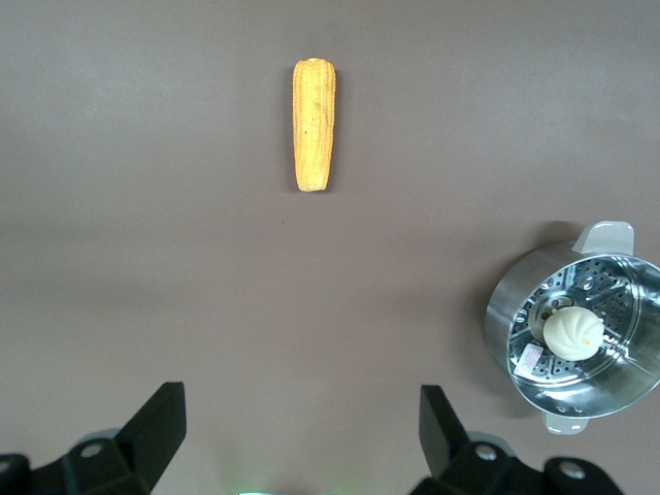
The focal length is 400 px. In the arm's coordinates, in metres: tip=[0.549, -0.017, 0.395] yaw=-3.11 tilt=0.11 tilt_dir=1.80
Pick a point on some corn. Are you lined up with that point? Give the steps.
Corn: at (315, 79)
Spot straight below the gripper: (315, 227)
Error right in the picture ≈ 0.004 m
Error up in the picture ≈ 0.183 m
Picture right, in the arm's axes = (cos(yaw), sin(yaw)) = (cos(-3.11), sin(-3.11)) = (-1.000, -0.032)
Picture up, in the arm's axes = (-sin(yaw), cos(yaw)) = (0.032, -1.000)
Move = error right × picture right + error up × picture up = 0.004 × (-1.000, -0.032) + 0.183 × (0.032, -1.000) = (0.002, -0.183) m
Goal = tip + move = (0.549, -0.017) + (0.002, -0.183) = (0.551, -0.200) m
Length of the move = √(0.002² + (-0.183)²) = 0.183 m
Lined up (within 0.02 m)? 0.183 ≥ 0.02, so no
